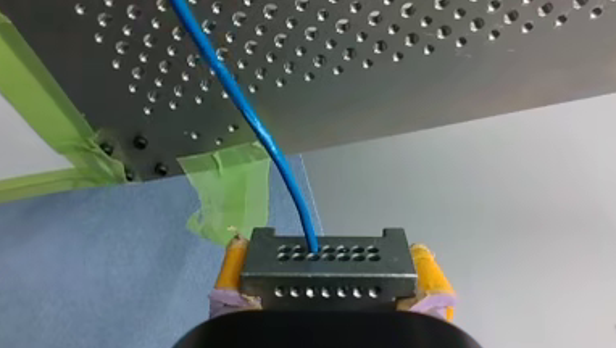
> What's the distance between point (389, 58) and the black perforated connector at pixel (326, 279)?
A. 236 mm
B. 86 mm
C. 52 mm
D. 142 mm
A
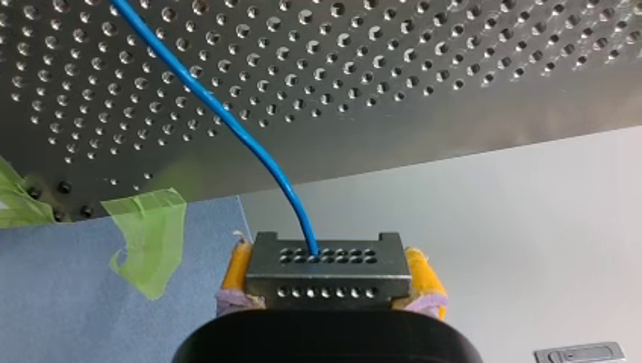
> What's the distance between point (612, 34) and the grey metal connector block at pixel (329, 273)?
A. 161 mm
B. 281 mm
B
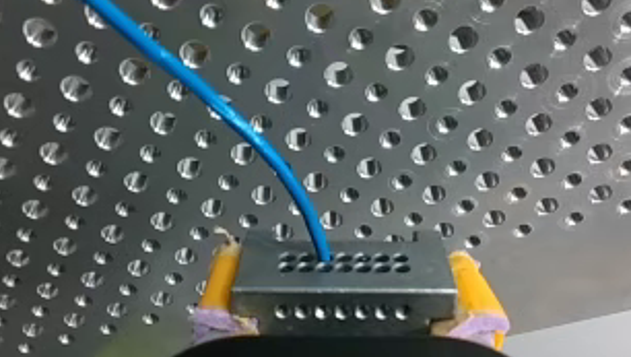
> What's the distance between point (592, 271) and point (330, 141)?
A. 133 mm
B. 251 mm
A
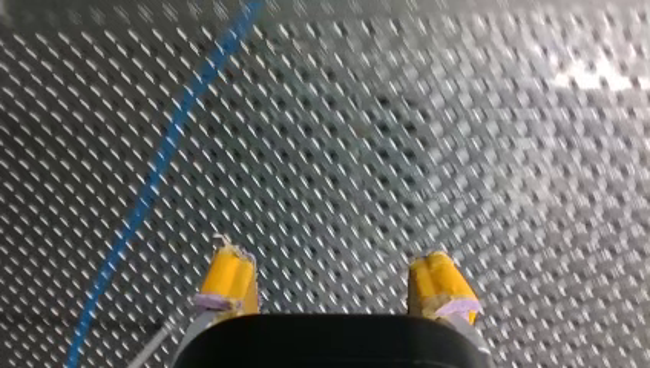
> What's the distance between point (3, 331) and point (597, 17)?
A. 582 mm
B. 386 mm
A
